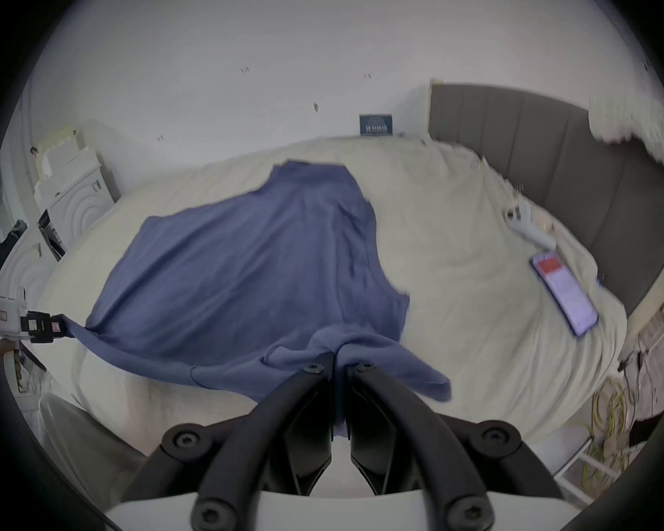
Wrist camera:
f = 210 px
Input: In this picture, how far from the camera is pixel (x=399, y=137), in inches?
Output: 33.7 in
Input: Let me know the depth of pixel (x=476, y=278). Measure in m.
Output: 0.261 m
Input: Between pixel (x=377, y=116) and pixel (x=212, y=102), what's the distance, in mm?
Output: 914 mm
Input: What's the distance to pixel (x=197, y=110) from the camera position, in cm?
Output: 80.8 cm
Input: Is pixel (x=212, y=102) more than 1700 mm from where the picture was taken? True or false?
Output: false
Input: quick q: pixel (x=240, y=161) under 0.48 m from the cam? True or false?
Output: false
